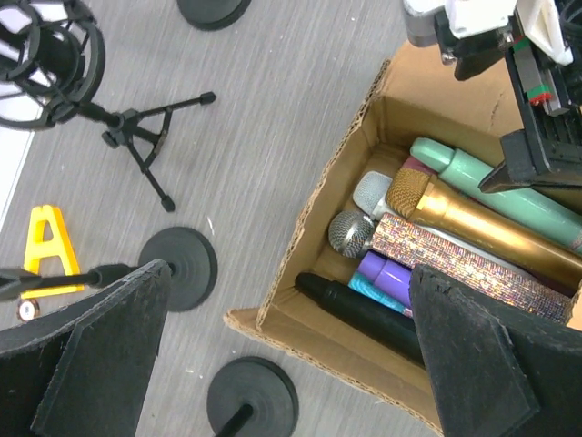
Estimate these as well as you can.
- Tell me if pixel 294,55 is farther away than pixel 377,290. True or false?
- true
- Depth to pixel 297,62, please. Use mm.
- 492 millimetres
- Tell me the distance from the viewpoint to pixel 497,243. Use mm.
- 344 millimetres
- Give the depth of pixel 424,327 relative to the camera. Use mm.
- 133 millimetres
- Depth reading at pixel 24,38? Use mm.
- 261 millimetres
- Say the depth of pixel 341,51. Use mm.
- 478 millimetres
